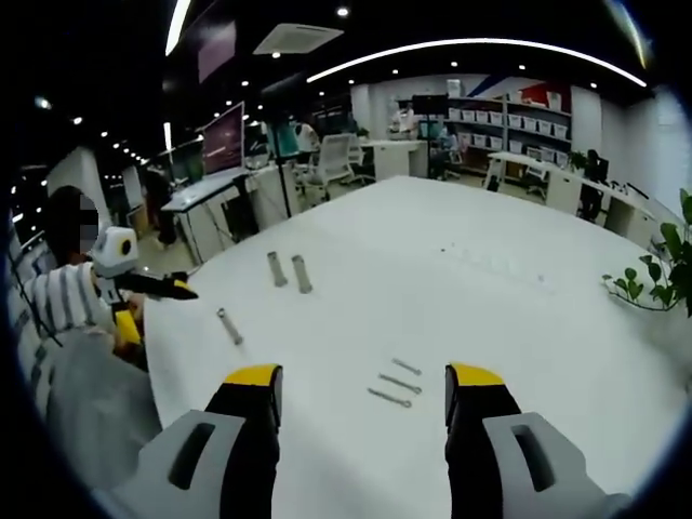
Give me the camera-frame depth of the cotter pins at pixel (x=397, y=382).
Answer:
The cotter pins at pixel (x=397, y=382) sits about 23.5 cm away.
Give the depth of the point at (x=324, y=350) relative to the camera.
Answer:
It's about 28.4 cm away.
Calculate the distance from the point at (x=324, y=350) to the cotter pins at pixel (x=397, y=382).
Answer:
They're about 10.3 cm apart.
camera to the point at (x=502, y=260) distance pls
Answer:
The point at (x=502, y=260) sits about 41.1 cm away.
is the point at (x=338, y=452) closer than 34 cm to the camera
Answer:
Yes
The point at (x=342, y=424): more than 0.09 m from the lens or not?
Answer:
Yes
